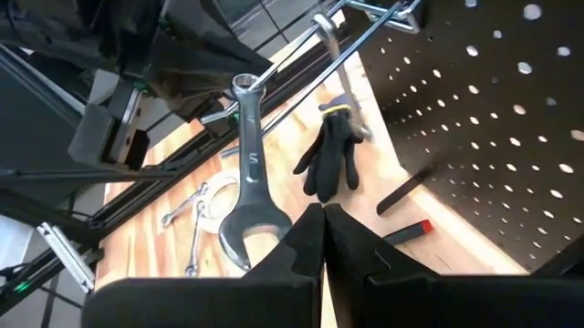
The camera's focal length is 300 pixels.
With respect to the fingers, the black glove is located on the right.
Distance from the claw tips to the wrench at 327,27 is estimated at five inches.
